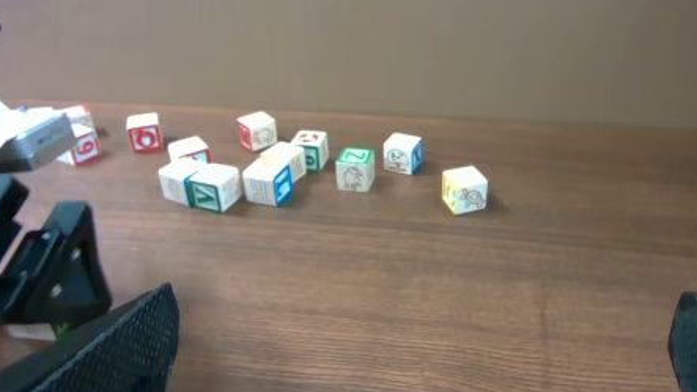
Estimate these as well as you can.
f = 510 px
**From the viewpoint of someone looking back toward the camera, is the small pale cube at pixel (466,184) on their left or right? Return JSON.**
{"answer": "left"}

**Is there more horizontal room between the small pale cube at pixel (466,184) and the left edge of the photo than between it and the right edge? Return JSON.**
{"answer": "yes"}

